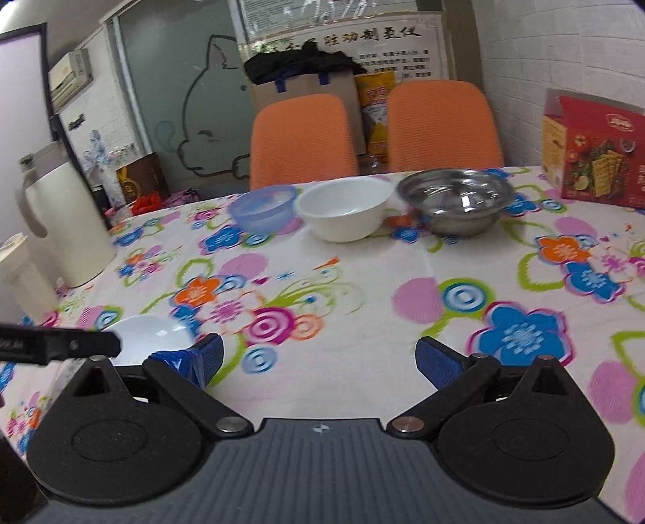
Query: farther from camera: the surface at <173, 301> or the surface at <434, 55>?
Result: surface at <434, 55>
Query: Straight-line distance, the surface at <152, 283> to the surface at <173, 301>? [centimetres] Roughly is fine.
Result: 8
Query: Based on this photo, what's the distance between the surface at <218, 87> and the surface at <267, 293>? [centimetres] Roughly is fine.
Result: 148
